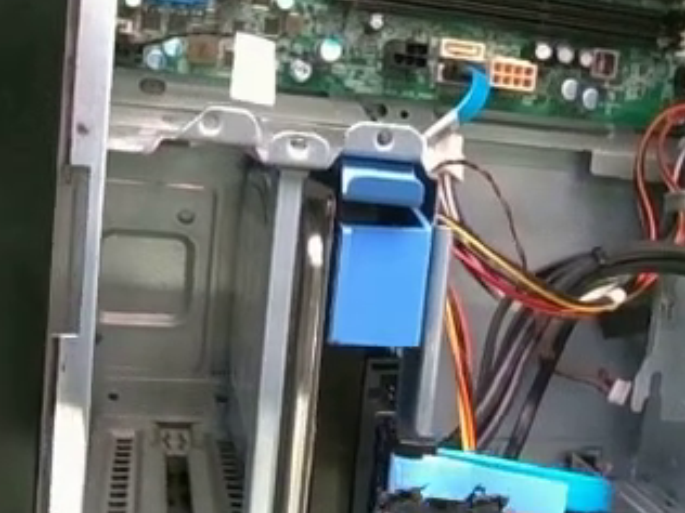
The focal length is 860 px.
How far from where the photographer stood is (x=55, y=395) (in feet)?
0.545

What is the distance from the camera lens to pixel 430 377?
0.202 meters

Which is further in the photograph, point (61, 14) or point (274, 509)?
point (274, 509)

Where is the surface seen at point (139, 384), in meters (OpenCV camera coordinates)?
(-0.078, 0.049, 0.338)

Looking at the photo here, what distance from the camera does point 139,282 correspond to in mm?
332

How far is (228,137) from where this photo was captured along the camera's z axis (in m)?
0.173

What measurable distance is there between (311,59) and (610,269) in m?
0.134

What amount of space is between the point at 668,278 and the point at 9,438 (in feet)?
0.790

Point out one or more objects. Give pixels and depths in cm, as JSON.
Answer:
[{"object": "blue-railed silver disk", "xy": [382, 260], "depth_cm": 18.6}]

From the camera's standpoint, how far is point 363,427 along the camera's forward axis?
0.647ft

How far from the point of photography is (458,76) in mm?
319

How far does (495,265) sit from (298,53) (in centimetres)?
10.6

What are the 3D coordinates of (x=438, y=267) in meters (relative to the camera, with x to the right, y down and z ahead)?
(0.022, 0.002, 0.199)

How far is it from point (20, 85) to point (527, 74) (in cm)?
22.1

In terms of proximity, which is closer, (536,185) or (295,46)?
(295,46)

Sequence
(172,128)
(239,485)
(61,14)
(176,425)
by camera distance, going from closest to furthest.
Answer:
(61,14)
(172,128)
(239,485)
(176,425)

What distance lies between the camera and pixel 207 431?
13.08 inches

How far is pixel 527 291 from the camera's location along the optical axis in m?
0.305
